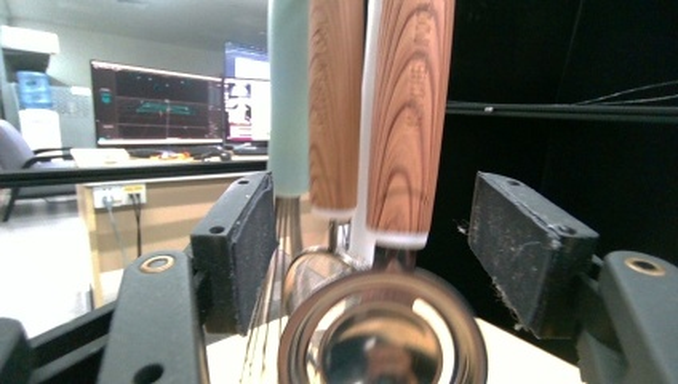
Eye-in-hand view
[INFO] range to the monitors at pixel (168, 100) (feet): 5.4
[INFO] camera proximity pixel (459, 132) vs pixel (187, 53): pixel (459, 132)
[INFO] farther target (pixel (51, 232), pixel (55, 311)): pixel (51, 232)
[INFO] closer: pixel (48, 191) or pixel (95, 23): pixel (48, 191)
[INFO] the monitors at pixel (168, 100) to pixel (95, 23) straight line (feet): 10.8
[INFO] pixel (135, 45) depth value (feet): 13.5
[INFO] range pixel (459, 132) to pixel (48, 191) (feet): 11.7
